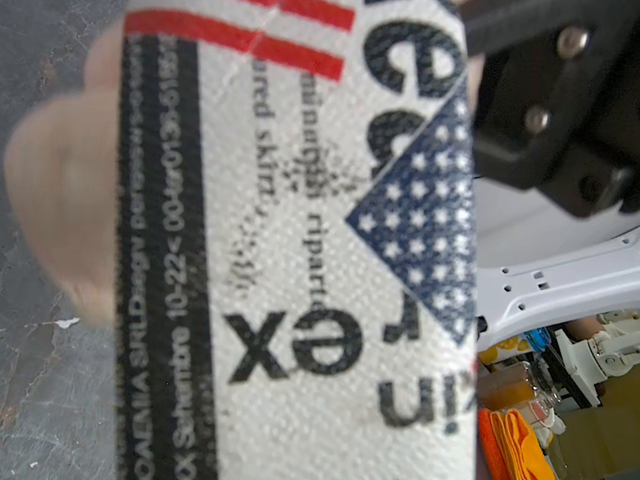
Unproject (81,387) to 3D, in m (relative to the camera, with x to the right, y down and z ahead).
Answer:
(-0.149, 0.087, 0.265)

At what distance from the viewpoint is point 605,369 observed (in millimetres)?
1237

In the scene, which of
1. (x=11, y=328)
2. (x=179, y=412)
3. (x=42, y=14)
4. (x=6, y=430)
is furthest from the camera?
(x=42, y=14)

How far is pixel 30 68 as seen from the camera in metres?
0.359

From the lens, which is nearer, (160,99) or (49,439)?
(160,99)

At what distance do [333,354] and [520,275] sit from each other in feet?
1.250

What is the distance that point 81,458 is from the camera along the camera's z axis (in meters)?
0.245

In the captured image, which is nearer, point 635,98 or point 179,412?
point 179,412

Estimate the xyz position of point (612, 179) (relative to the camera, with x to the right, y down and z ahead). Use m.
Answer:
(0.086, -0.016, 0.134)

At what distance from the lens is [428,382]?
0.069 meters

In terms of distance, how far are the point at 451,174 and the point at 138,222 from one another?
0.049 m

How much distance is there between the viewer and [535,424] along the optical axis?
0.723 m

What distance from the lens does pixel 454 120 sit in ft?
0.235

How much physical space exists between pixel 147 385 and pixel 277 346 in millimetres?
19

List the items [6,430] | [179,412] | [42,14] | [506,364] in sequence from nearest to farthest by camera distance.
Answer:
[179,412] → [6,430] → [42,14] → [506,364]

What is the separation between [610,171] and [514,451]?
592 mm

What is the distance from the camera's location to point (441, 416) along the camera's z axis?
2.72 inches

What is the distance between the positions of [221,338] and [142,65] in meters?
0.040

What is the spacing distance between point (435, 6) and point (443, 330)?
48 millimetres

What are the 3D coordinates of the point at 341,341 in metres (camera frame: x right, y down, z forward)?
(0.003, 0.015, 0.067)

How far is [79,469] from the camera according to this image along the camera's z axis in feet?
0.790

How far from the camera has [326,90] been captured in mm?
69

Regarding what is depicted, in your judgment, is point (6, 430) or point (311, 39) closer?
point (311, 39)
